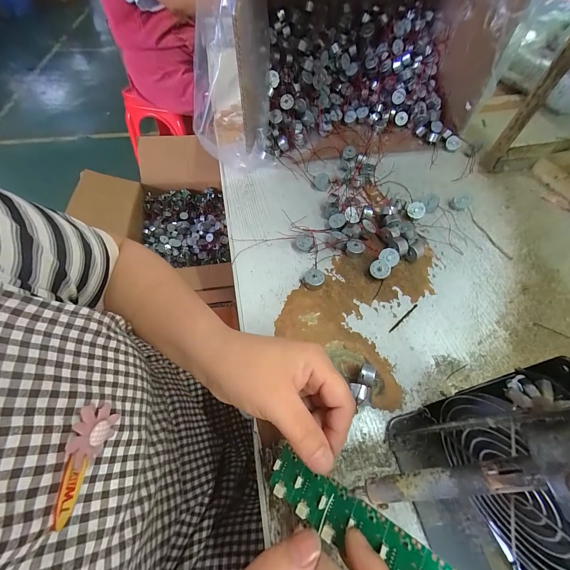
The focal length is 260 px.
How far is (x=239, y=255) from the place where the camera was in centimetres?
33.8

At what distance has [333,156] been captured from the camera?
0.459 metres

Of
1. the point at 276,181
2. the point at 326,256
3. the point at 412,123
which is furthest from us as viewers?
the point at 412,123

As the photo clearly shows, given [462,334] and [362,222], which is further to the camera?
[362,222]

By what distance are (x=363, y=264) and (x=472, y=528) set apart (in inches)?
10.15

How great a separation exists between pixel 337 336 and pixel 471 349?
0.141 m

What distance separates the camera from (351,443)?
0.758ft

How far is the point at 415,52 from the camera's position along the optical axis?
0.481 meters

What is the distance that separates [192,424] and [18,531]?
233mm

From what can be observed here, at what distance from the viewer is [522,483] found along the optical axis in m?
0.108

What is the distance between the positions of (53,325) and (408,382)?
0.978ft

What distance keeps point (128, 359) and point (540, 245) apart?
1.692ft

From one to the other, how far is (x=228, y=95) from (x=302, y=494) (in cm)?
46.8

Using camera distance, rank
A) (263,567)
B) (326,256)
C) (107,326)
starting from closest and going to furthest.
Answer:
(263,567) → (107,326) → (326,256)

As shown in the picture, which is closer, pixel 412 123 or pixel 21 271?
pixel 21 271

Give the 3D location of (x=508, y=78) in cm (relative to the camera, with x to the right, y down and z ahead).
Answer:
(55.1, -51.0, 64.5)

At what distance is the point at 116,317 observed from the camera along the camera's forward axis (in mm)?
223

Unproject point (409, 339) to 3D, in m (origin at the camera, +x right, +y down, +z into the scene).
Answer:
(0.135, 0.060, 0.284)

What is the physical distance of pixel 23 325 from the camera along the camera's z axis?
0.162m

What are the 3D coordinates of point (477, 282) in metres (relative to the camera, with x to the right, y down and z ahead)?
(0.240, -0.003, 0.326)

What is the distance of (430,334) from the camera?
11.33 inches

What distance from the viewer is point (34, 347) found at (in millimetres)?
163
